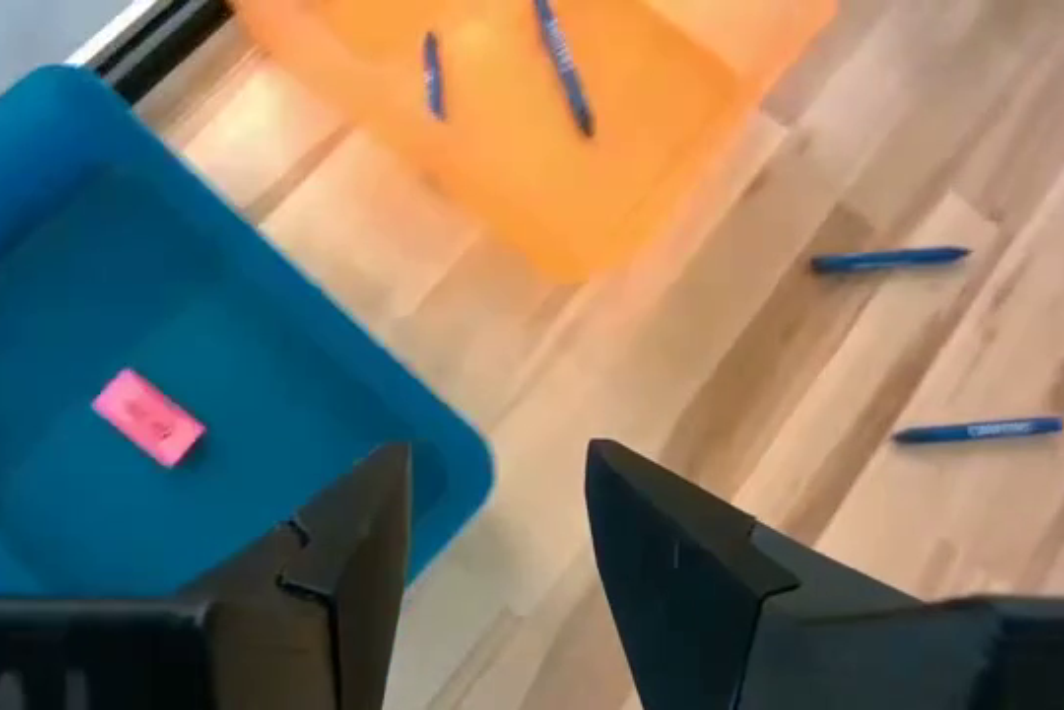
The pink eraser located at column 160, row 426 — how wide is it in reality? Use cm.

About 2.4 cm.

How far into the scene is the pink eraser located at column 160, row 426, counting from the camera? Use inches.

About 11.4 in.

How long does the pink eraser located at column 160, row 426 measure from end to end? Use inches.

About 2.0 in.

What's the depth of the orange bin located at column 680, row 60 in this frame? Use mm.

About 359 mm.

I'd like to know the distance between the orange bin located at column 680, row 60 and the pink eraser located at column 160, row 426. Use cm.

About 33.8 cm.

